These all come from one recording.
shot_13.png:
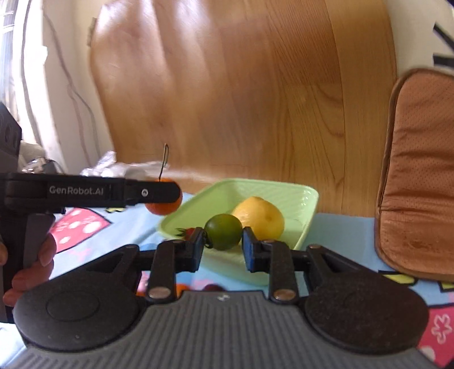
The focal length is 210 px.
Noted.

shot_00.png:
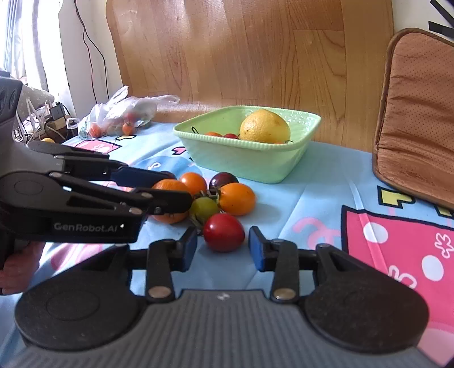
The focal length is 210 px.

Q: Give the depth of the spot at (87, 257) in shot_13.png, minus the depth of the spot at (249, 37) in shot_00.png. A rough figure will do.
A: -2 inches
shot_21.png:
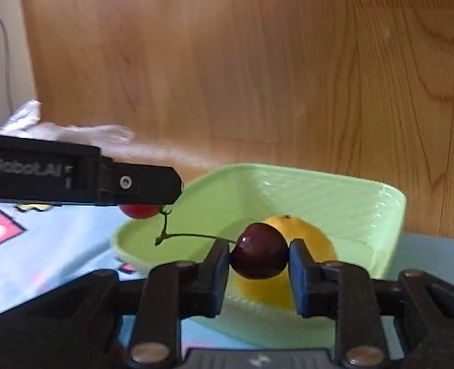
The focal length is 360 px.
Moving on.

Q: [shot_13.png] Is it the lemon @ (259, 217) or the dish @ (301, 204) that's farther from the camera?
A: the dish
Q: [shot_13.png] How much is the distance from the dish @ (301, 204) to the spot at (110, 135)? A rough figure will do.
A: about 25 inches
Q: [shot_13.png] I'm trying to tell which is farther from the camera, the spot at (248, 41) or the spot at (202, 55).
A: the spot at (202, 55)
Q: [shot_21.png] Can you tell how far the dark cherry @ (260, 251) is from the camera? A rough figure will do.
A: about 5 inches
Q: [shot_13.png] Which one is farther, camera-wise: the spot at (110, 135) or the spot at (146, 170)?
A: the spot at (110, 135)
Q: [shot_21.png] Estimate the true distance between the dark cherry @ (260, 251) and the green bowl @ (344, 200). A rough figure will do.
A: about 7 inches
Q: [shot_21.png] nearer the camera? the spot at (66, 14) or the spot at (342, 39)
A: the spot at (342, 39)
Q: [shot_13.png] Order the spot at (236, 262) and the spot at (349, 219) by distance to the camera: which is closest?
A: the spot at (236, 262)
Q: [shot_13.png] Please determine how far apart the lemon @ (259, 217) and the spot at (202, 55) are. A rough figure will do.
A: about 12 inches
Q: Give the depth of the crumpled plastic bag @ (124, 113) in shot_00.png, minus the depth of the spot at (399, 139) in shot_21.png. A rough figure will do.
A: 5 inches
